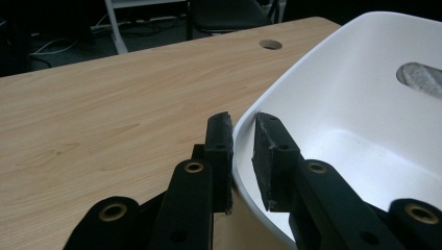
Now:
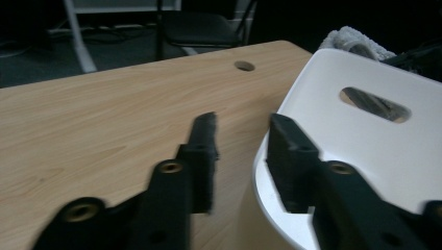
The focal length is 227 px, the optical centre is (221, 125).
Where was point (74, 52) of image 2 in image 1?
[113, 46]
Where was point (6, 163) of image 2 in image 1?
[31, 136]
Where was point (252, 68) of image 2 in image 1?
[279, 46]
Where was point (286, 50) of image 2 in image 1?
[319, 27]
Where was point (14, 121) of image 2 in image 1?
[41, 99]
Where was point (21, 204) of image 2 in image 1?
[39, 174]
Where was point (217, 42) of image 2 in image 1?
[247, 26]
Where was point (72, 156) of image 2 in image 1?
[88, 132]
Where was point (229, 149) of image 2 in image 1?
hidden
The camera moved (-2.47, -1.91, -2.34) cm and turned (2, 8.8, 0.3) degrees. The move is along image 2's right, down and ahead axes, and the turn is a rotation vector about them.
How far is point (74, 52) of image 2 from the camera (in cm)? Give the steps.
In image 1: (113, 46)
Lens distortion: small
Without the rotation = (113, 46) rotated by (-2, -8.8, -0.3) degrees = (68, 49)
Disparity in x = 68 - 74 = -6 px, too small to triangulate
Estimated depth ~ 158.6 cm
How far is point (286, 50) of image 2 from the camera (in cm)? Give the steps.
In image 1: (319, 27)
Lens distortion: small
Without the rotation = (319, 27) rotated by (-2, -8.8, -0.3) degrees = (278, 41)
Disparity in y = 41 - 50 = -9 px, too small to triangulate
Estimated depth ~ 63.6 cm
